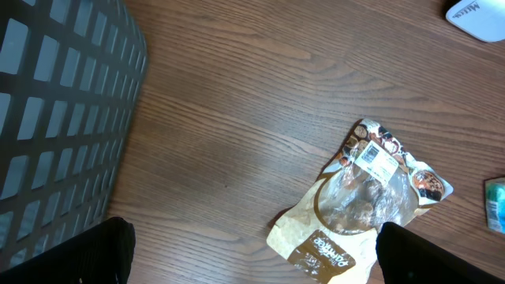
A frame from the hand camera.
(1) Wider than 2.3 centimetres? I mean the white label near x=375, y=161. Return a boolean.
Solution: true
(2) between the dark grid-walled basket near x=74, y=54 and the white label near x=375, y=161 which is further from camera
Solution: white label
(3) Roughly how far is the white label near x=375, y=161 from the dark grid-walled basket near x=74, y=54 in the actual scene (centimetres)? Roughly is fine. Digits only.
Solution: 35
